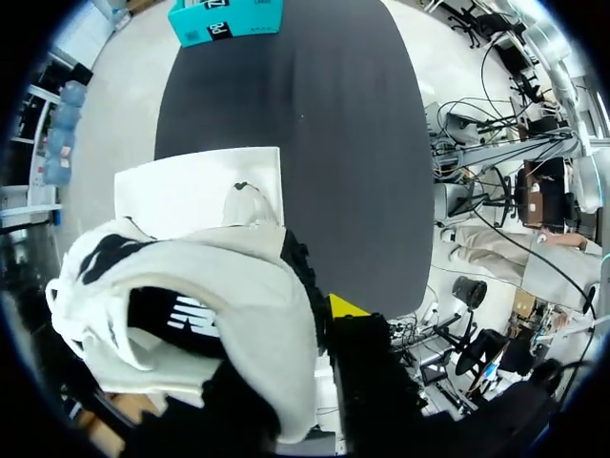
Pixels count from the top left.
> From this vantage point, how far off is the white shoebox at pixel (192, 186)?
Its depth is about 364 mm.
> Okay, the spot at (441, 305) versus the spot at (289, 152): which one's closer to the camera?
The spot at (289, 152) is in front.
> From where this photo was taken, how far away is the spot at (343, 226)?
Somewhere near 436 mm.
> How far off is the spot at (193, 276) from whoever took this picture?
Close to 71 mm.
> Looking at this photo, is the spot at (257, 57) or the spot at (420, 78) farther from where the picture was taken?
The spot at (420, 78) is the farther one.
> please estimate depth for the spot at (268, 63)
367 mm or so.
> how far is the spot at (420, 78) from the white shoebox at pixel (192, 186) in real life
Roughly 1899 mm.
